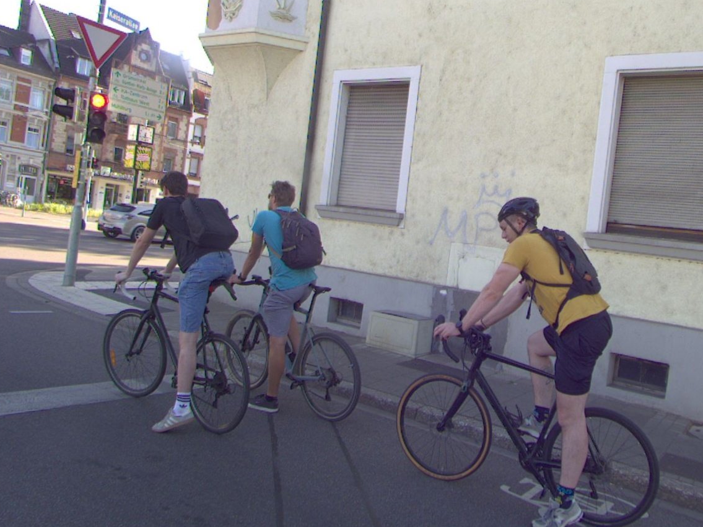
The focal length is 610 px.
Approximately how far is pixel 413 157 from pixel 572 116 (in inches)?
86.3

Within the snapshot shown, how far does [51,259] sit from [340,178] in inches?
367

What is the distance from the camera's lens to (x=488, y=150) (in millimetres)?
7330

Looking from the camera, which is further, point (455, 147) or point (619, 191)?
point (455, 147)

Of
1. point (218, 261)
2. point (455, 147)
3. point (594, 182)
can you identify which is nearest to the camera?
point (218, 261)

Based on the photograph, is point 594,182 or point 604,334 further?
point 594,182

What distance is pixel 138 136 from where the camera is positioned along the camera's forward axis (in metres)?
34.8

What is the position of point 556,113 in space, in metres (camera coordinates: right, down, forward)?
(2.38, -1.67, 6.79)

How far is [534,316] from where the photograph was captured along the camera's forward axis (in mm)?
3588

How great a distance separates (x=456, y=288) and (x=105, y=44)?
7309mm

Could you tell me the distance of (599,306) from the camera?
3.43 m

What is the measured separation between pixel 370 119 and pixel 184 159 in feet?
209

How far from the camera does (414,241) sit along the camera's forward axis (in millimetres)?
8005

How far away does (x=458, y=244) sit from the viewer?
759 centimetres

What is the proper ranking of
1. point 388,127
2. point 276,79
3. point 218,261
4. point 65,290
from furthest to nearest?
point 65,290, point 276,79, point 388,127, point 218,261

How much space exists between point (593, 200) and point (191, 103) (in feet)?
222

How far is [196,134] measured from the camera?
7031cm

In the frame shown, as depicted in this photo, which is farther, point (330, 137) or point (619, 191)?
point (330, 137)

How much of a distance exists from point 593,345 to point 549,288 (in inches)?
15.9

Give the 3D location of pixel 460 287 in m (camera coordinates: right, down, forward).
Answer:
(1.37, 0.29, 7.56)

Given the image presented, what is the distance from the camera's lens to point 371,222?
8.34 metres

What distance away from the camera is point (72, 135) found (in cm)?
6023

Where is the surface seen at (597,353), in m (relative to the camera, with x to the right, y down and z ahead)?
(1.40, 0.49, 3.34)
